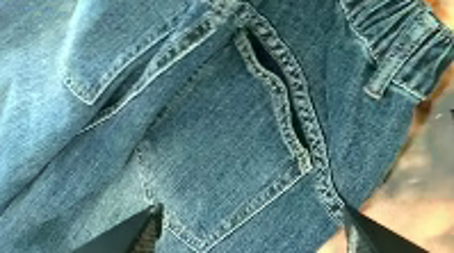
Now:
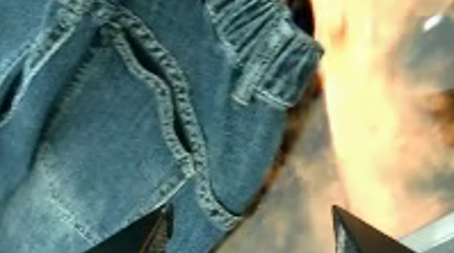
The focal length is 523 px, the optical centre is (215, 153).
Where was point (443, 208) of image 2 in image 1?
out of view
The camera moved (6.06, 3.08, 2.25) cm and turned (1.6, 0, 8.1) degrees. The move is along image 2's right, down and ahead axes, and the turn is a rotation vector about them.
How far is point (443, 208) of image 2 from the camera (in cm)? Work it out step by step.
In image 1: out of view, so can't triangulate
Estimated depth ≈ 28.9 cm
